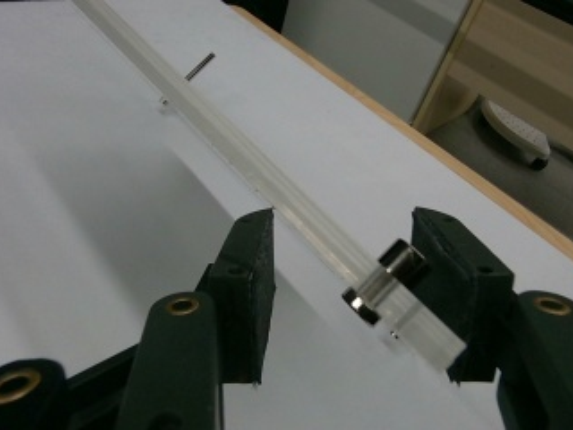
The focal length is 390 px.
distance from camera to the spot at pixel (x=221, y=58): 49.5 cm.
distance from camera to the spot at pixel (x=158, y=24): 52.3 cm.
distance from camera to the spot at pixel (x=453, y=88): 153.5 cm.
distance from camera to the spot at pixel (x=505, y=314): 7.0 cm.
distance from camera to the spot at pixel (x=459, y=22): 125.2 cm.
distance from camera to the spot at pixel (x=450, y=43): 130.7 cm.
